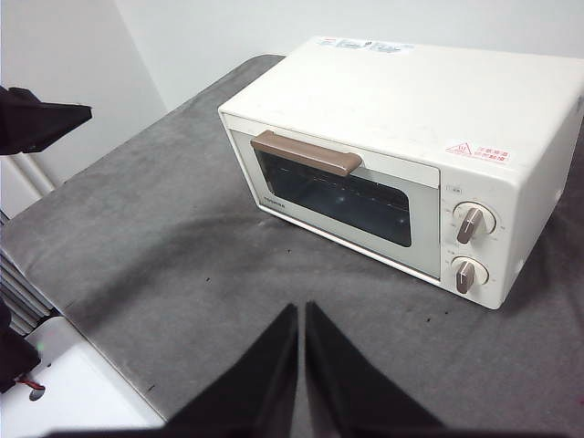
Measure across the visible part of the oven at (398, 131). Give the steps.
True size ≈ 26.9 cm
Edges: (348, 248), (435, 46)
Apparent size = √((435 − 348)² + (248 − 46)²) = 220 px
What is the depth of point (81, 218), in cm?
76.1
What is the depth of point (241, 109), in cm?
50.2
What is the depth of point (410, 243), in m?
0.457
